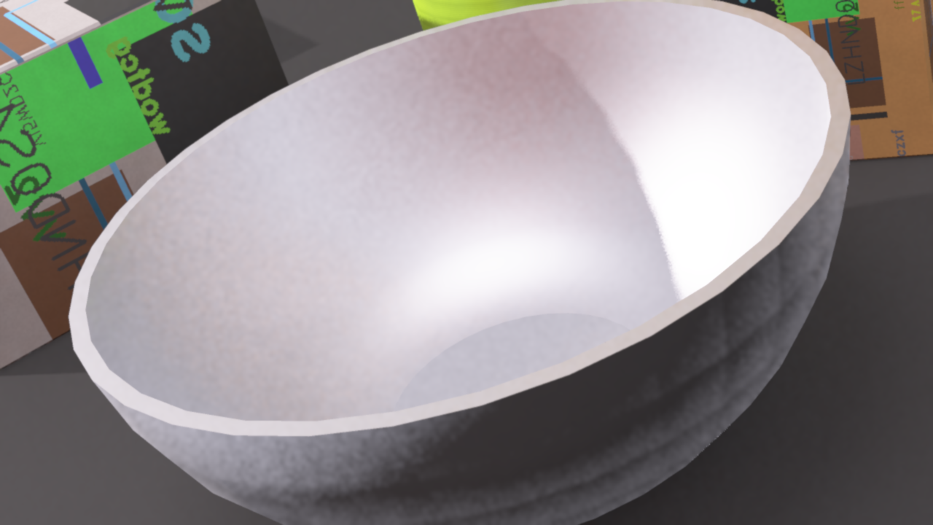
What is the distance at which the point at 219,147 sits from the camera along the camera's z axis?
10.54 inches

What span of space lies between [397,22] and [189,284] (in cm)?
22.4

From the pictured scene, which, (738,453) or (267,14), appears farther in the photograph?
(267,14)

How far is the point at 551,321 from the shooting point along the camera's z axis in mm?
268

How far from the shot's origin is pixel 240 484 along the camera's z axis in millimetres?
186

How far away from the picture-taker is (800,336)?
247mm

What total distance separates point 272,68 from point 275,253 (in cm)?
8.5

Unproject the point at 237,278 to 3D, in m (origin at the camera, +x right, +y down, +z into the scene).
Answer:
(-0.048, 0.003, 0.266)

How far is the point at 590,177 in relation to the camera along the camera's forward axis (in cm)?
27.9

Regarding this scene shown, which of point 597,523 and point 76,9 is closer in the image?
point 597,523

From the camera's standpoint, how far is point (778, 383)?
0.24 meters

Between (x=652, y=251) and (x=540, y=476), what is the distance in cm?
10.0

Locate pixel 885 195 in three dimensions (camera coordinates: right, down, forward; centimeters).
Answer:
(9.2, -1.5, 27.9)

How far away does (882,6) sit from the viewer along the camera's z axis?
27.0 centimetres

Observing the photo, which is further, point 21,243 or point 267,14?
point 267,14

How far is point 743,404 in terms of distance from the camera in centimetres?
19.6

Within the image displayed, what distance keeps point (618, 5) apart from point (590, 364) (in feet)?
0.40
